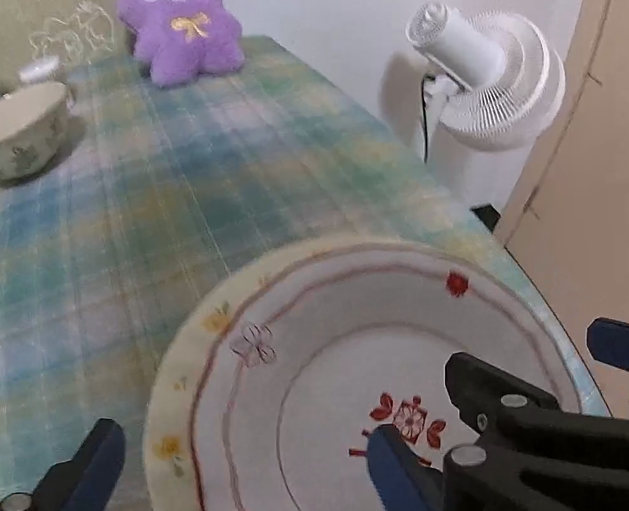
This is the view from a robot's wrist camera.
1. Can you tell how much farther the camera is from point (16, 471) than from point (38, 501)? Answer in centimetres. Round it. Leave out the unit.
9
2. Can you tell how much farther the camera is from point (442, 114) than from point (101, 459)? Answer in centimetres. Round it. Leave out the unit.
58
3. Can you tell how much farther the camera is from point (177, 27) than from point (70, 379)? Answer in centimetres. Round it. Leave out the unit.
20
4. Let me know the depth of point (504, 42). Answer in centimetres. Round it. Leave out the unit.
55
5. How far is point (177, 27) located from point (442, 114)? Answer in centimetres. Round it. Leave out the unit.
47
